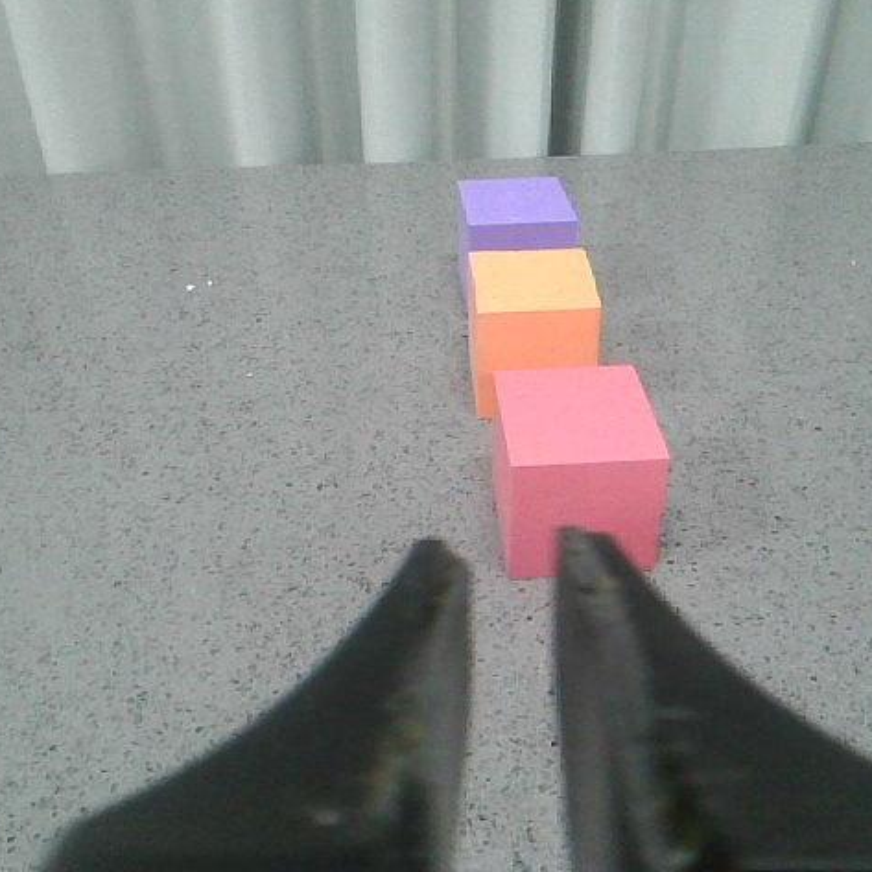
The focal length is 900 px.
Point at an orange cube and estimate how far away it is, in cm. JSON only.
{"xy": [533, 299], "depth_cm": 41.5}
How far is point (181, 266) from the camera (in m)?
0.56
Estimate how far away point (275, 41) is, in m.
0.64
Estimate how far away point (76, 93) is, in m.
0.64
